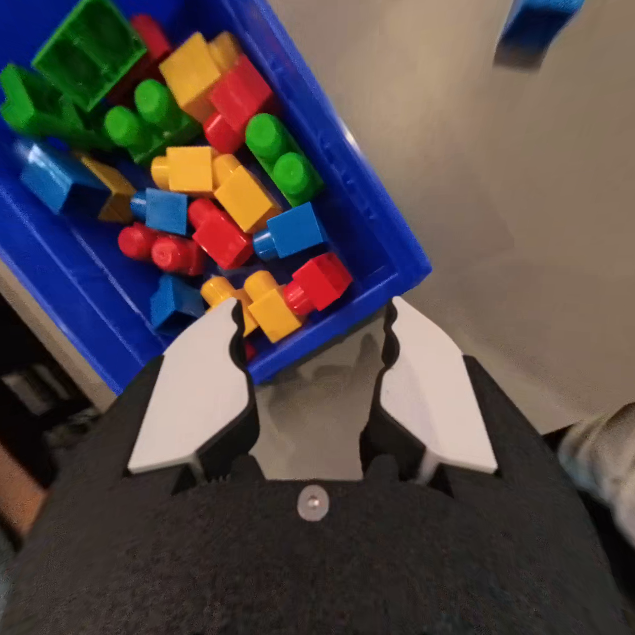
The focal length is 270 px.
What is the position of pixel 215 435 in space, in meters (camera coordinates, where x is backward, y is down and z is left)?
(-0.064, 0.029, 0.025)

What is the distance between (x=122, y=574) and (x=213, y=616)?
0.053 feet

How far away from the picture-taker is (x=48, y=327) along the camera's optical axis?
313 millimetres

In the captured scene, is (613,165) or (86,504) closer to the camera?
(86,504)

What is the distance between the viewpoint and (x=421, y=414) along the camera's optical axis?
7.0cm

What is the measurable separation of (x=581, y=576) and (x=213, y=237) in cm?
23.8

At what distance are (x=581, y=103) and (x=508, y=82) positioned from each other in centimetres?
5.1

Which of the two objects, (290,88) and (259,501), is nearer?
(259,501)

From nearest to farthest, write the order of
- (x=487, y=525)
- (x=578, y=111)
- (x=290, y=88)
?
(x=487, y=525) → (x=290, y=88) → (x=578, y=111)

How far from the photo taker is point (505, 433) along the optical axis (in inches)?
2.56

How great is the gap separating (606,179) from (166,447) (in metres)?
0.303

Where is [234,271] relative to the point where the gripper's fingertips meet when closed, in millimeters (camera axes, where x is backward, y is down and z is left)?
(-111, -35, 78)

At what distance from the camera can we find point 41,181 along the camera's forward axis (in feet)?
0.638

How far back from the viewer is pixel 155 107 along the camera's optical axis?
0.191m

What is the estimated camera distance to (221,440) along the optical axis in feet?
0.211

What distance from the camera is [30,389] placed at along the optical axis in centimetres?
115.3

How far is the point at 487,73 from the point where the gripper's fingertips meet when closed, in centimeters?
20.8

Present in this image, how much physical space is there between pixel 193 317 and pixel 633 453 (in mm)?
541

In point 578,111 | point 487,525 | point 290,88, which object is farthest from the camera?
point 578,111

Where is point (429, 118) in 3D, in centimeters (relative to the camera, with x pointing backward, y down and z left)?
(-20.1, -15.0, -8.5)

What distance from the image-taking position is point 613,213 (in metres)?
0.195

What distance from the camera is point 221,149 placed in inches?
8.18

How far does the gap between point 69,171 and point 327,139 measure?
19.4 cm

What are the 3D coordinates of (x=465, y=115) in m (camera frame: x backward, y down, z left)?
(-0.196, -0.149, -0.109)

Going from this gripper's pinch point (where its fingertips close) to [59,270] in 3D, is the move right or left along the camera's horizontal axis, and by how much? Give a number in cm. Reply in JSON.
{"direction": "left", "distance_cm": 18.7}

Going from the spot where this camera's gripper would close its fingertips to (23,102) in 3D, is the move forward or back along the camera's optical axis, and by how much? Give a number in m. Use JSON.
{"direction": "forward", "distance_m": 0.038}
